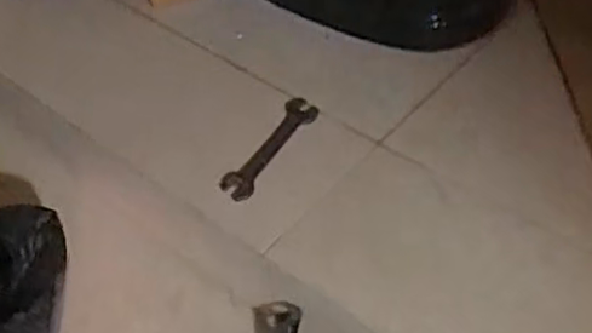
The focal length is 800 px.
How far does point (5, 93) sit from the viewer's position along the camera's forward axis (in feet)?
2.92

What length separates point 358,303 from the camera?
0.65m

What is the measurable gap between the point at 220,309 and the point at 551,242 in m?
0.32

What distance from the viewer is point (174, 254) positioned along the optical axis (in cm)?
81.9

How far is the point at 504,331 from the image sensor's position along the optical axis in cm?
62.7

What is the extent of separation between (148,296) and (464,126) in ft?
1.17

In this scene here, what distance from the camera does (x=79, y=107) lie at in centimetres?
84.8

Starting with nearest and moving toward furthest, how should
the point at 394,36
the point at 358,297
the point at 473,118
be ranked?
the point at 358,297, the point at 473,118, the point at 394,36

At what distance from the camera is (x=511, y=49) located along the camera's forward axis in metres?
0.82

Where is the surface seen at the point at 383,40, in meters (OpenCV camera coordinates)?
(0.097, -0.141, 0.896)

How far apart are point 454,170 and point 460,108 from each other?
7.3 cm

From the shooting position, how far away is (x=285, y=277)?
0.69 m

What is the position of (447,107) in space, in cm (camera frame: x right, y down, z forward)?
(14.7, -5.8, 78.3)

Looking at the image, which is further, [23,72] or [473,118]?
[23,72]

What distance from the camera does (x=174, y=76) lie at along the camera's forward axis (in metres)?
0.87

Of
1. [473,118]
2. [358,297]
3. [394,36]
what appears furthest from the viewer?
[394,36]

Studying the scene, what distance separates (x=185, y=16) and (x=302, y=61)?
0.18m

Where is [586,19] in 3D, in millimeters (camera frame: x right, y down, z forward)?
(294, -149, 818)

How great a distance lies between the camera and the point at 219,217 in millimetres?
726

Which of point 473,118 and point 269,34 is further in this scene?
point 269,34

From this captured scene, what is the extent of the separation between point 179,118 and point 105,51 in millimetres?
162

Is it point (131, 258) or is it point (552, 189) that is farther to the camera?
point (131, 258)

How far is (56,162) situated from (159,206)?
0.559ft
